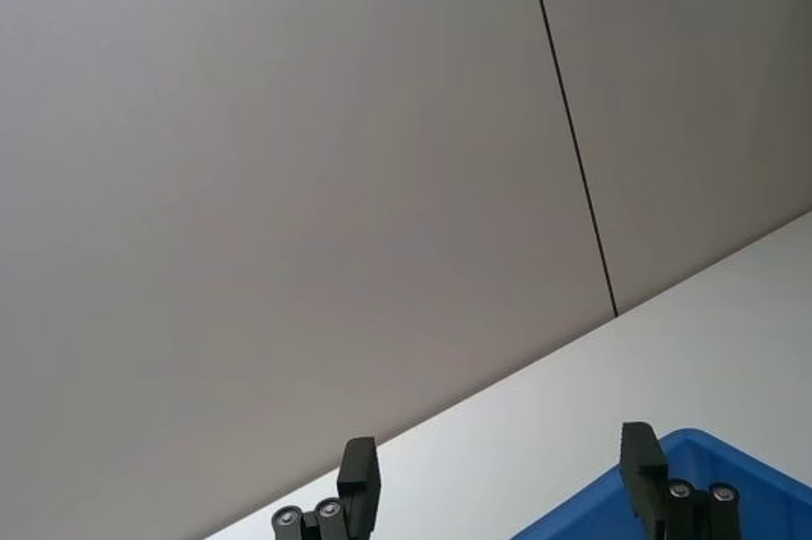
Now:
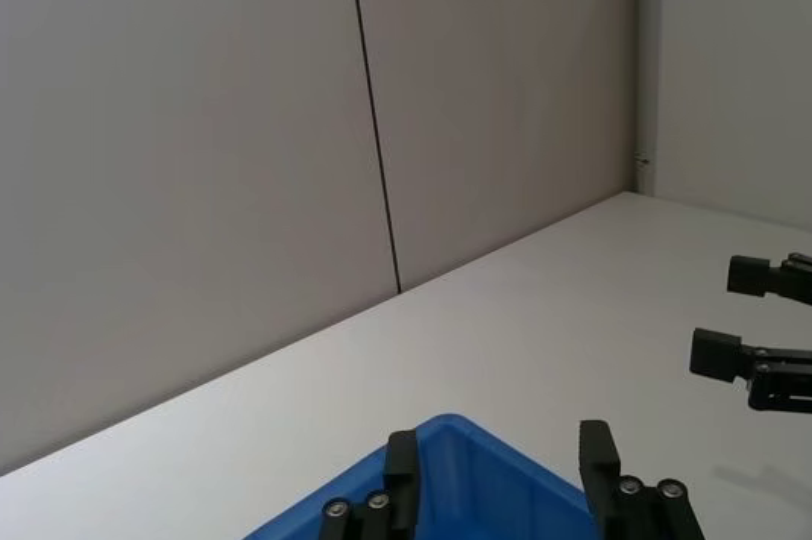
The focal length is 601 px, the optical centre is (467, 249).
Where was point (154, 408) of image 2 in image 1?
[408, 430]
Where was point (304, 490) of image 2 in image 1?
[548, 504]
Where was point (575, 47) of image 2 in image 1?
[778, 42]
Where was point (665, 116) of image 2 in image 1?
out of view
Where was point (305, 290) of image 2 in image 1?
[527, 318]
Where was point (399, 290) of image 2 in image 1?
[616, 313]
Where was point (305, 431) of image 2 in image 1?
[543, 450]
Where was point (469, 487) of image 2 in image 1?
hidden
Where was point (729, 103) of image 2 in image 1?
out of view
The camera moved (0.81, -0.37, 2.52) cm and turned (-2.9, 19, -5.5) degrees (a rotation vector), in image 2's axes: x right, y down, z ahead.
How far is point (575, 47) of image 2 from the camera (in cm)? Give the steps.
Match in image 1: (778, 42)
Lens distortion: small
With the camera's turn undone = (778, 42) rotated by (2.9, -19, 5.5) degrees = (576, 51)
Parallax in y = 51 - 47 = 4 px, too small to triangulate
Depth ~ 74.0 cm
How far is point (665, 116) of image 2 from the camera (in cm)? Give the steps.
Match in image 1: out of view, so can't triangulate
Depth ~ 78.4 cm
